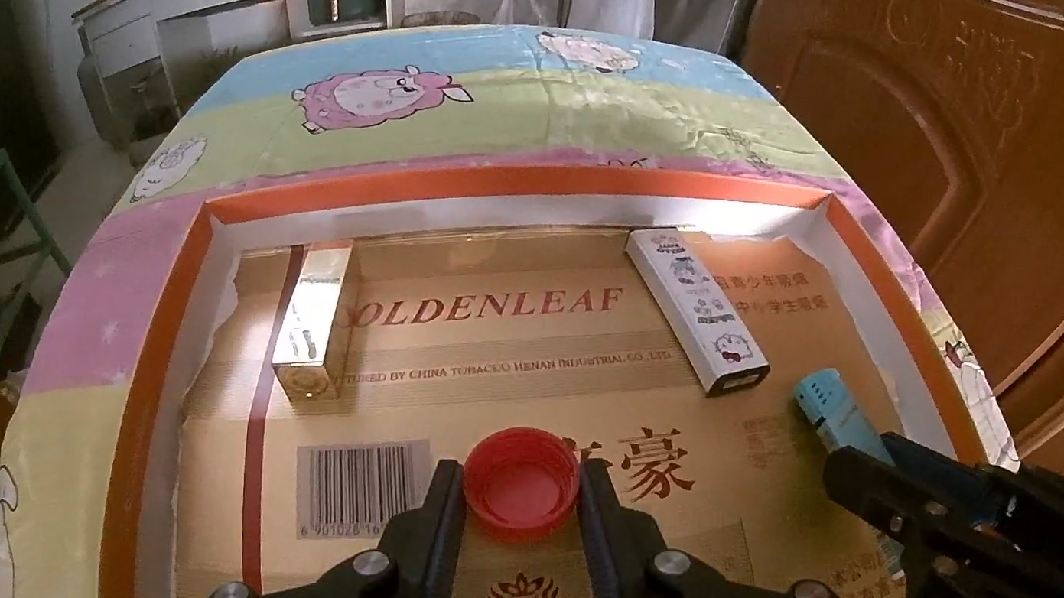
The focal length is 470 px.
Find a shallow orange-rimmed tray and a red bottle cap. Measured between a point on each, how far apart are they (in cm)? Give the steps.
Shallow orange-rimmed tray: pixel (147, 369), depth ≈ 11.4 cm
Red bottle cap: pixel (522, 495), depth ≈ 12.0 cm
Difference in the image plane ≈ 12.4 cm
Depth difference = 12.0 − 11.4 = 0.6 cm
Total distance = √(difference in the image plane² + depth difference²) = √(12.4² + 0.6²) = 12.4 cm
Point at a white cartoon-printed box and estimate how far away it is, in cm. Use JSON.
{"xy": [697, 312], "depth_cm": 16.0}
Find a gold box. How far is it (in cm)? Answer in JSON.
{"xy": [311, 335], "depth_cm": 13.4}
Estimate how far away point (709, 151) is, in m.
0.267
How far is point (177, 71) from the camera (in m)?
1.100
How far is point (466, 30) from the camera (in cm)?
37.1
